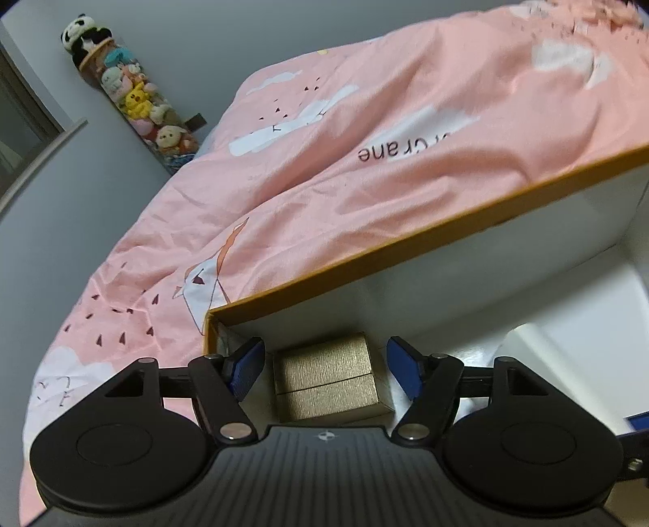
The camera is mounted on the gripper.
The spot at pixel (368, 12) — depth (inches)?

45.2 inches

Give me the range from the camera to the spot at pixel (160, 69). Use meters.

1.261 meters

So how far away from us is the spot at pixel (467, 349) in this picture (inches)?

7.3 inches

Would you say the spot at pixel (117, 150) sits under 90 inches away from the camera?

yes

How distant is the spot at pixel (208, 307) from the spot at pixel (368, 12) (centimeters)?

168.7 centimeters

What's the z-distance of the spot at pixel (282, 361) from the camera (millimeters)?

173 millimeters

